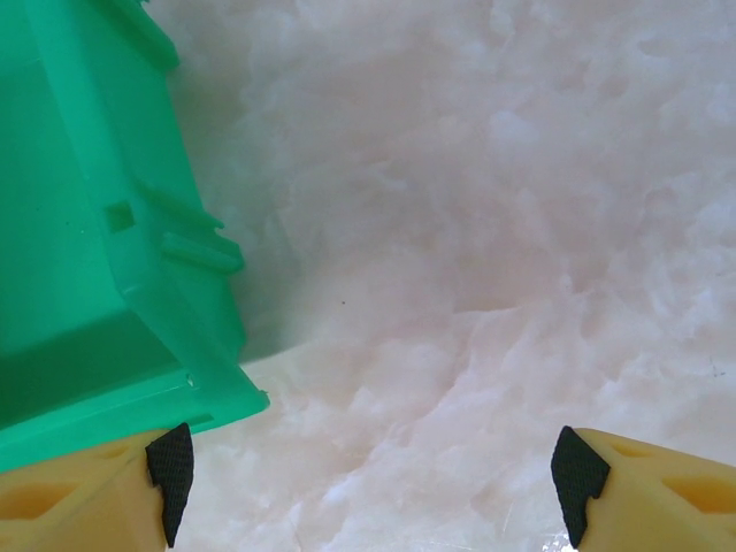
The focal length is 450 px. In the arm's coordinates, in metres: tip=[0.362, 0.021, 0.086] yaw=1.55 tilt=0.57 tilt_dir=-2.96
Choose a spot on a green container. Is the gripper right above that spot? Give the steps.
Green container: at (121, 330)
Where the gripper would land: (395, 396)
Gap right in the picture ≈ -0.109 m
Gap up in the picture ≈ 0.025 m
Picture right, in the arm's axes = (cos(yaw), sin(yaw)) = (cos(1.55), sin(1.55)) = (0.021, 1.000)
Picture up, in the arm's axes = (-sin(yaw), cos(yaw)) = (-1.000, 0.021)
Move = gap right × picture right + gap up × picture up = -0.109 × (0.021, 1.000) + 0.025 × (-1.000, 0.021) = (-0.027, -0.108) m
Goal = tip + move = (0.362, 0.021) + (-0.027, -0.108) = (0.335, -0.087) m
Length of the move = √((-0.027)² + (-0.108)²) = 0.111 m
Lined up (within 0.02 m)? 0.111 ≥ 0.02, so no
